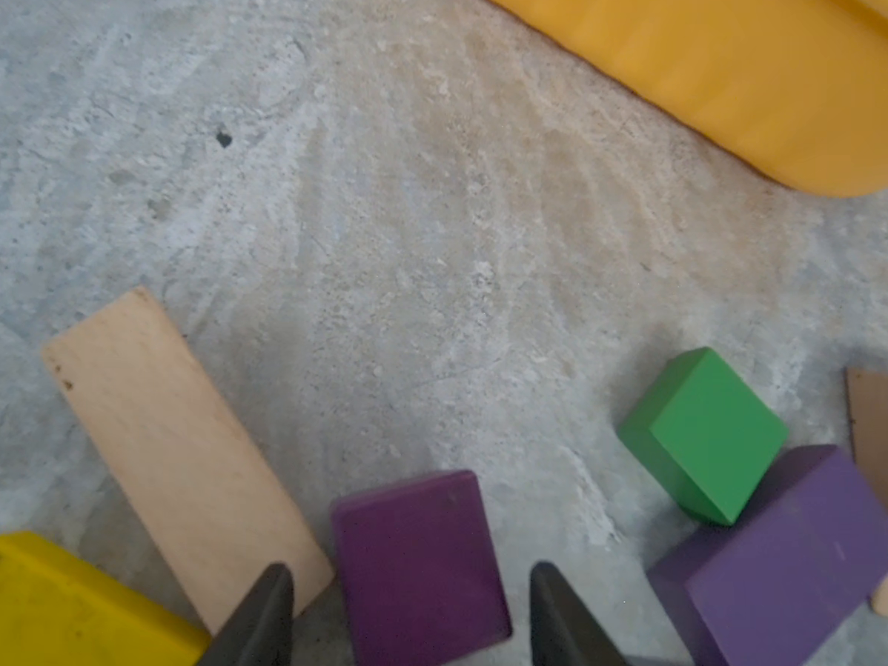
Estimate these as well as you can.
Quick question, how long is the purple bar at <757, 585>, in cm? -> 6.1 centimetres
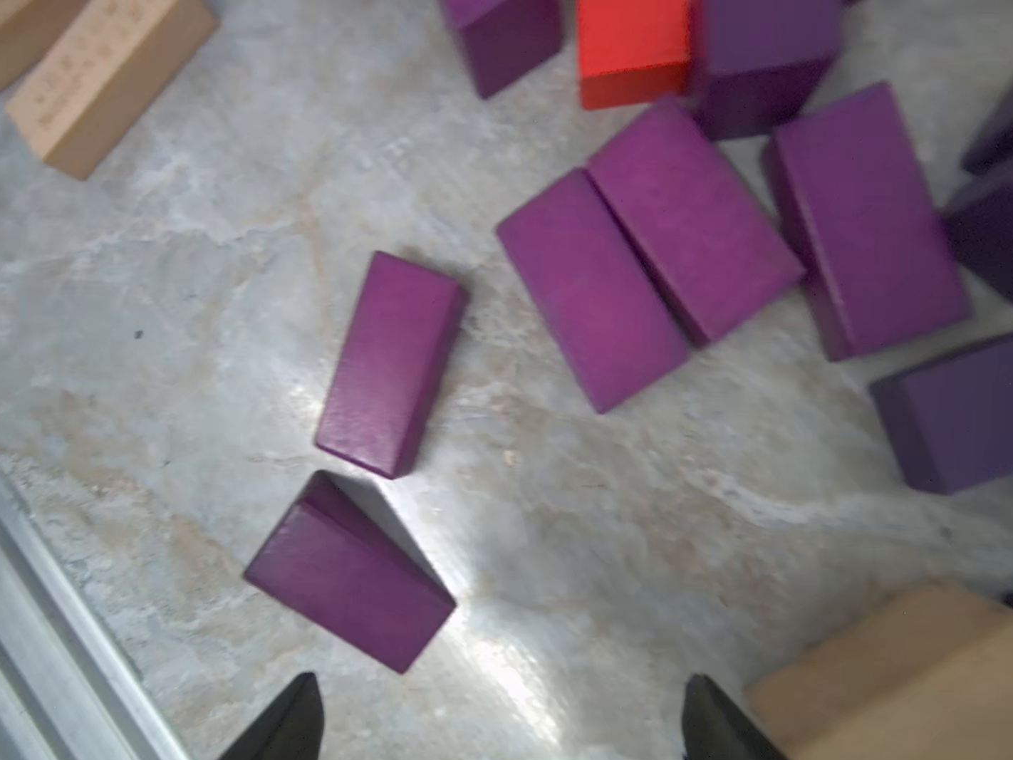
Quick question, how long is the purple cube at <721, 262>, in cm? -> 6.1 centimetres
